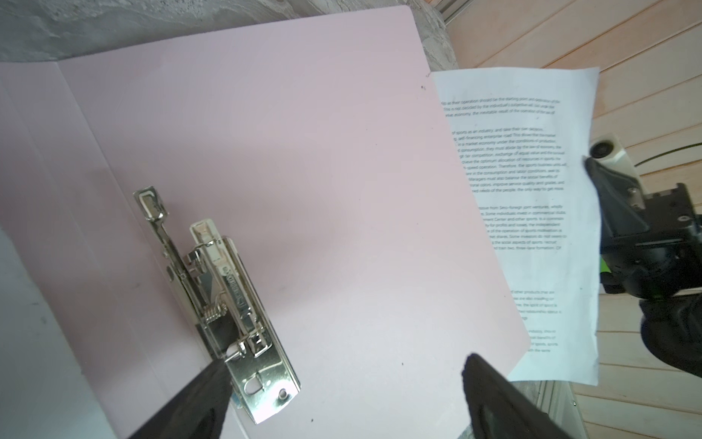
1. What's the 3D distance the spot at 523,406 to the spot at 601,249? I need it in centimeters.
roughly 29.9 cm
2. The spot at 608,16 — depth? I need it in centimeters.
About 44.7 cm.
3. In this picture, how far from the camera is the spot at 470,168? I need it in centimeters.
About 25.6 cm from the camera.
